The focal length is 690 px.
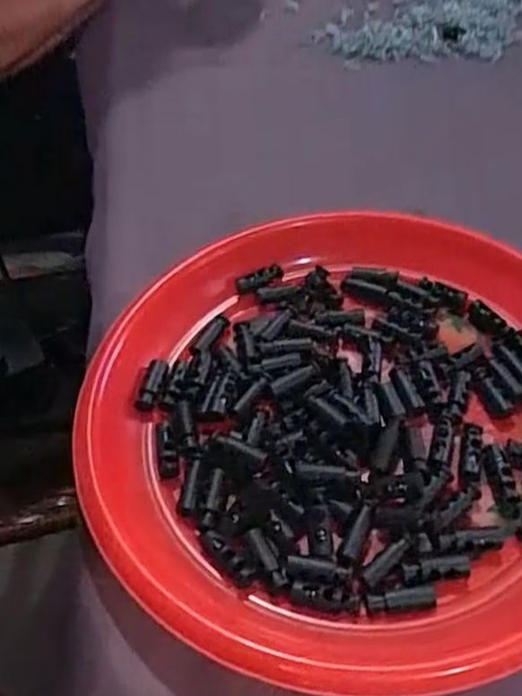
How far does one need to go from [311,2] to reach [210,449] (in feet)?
1.612

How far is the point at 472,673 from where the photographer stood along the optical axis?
0.213 m

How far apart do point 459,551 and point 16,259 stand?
1.998 feet

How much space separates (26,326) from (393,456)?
359 mm

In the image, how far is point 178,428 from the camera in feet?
0.978

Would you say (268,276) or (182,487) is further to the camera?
(268,276)

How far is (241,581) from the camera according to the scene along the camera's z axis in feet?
0.827

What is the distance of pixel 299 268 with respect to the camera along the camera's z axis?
356 millimetres

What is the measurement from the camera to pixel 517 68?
1.717ft

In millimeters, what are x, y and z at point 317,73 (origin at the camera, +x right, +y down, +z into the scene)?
(46, -220, 539)

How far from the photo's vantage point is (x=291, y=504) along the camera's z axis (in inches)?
10.52

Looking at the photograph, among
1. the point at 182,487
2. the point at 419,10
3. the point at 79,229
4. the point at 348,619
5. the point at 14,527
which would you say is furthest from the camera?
the point at 79,229

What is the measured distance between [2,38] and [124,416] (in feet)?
1.307

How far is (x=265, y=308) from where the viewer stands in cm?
34.3

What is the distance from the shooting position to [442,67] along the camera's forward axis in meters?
0.534

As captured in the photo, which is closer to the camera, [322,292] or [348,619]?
[348,619]

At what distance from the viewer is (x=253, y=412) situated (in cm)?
29.7

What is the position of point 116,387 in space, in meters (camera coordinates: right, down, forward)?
(-0.063, 0.017, 0.305)

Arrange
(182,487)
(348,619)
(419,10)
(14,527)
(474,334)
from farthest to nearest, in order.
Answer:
1. (419,10)
2. (14,527)
3. (474,334)
4. (182,487)
5. (348,619)

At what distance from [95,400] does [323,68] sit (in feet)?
1.178

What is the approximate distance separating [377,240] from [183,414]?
136 mm

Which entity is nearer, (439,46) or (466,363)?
(466,363)

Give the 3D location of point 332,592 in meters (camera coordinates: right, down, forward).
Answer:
(0.026, 0.087, 0.247)
